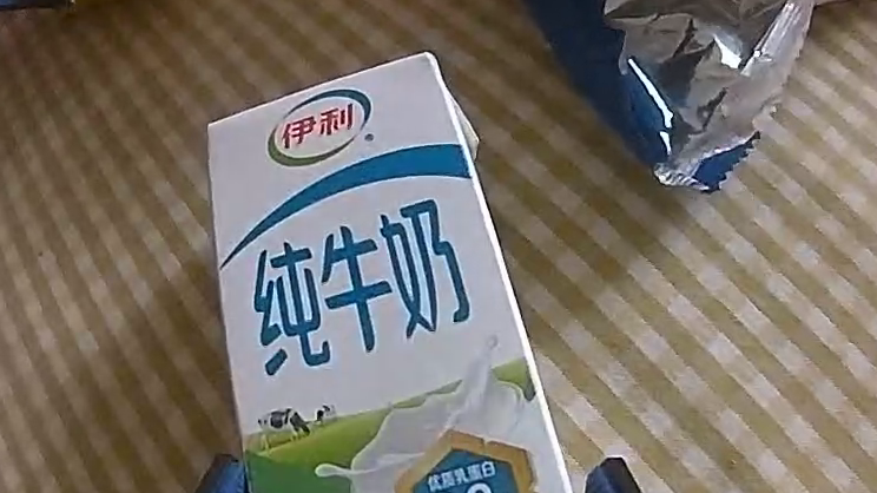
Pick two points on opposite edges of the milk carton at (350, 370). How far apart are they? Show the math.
Real span ≈ 5.0 cm
Edges: (234, 398), (524, 331)
Span in the image = √((524 - 234)² + (398 - 331)²) = 298 px
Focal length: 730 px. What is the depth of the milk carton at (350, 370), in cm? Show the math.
Distance = focal length × real span / span in the image = 730 × 5.0 / 298 = 12.2 cm
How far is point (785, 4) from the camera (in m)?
0.145
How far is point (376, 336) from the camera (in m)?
0.120
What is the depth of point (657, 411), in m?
0.142
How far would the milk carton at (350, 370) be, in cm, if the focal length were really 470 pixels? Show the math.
Distance = focal length × real span / span in the image = 470 × 5.0 / 298 = 7.9 cm
